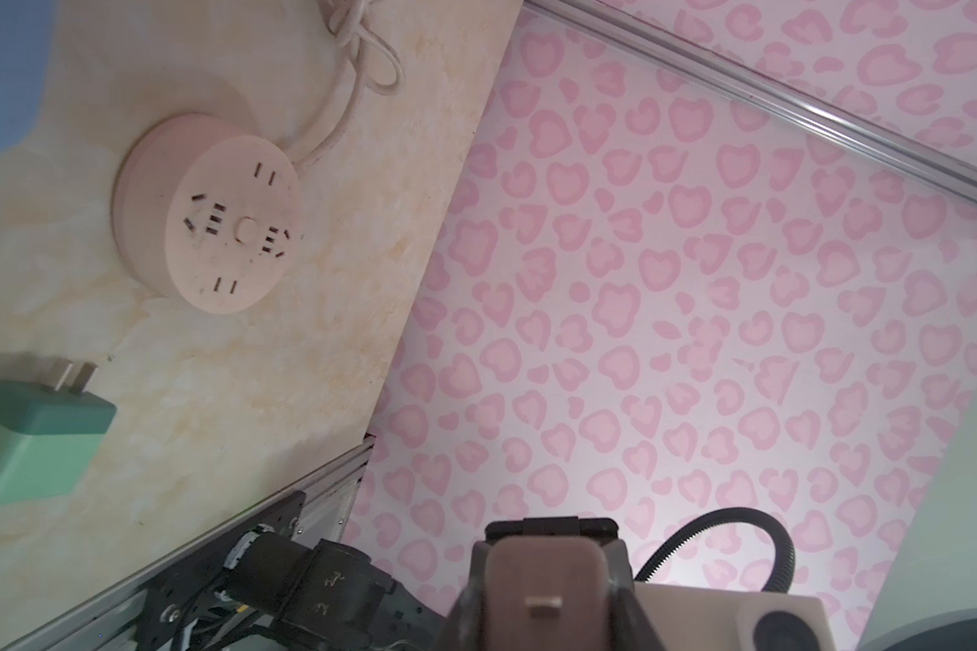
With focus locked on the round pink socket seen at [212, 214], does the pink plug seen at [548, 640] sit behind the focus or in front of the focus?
in front of the focus
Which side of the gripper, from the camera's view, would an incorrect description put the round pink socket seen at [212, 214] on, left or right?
right
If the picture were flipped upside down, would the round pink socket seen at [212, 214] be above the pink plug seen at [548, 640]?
no
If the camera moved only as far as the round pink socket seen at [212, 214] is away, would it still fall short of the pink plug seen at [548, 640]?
no
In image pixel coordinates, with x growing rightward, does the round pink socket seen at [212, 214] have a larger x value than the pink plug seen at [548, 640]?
no
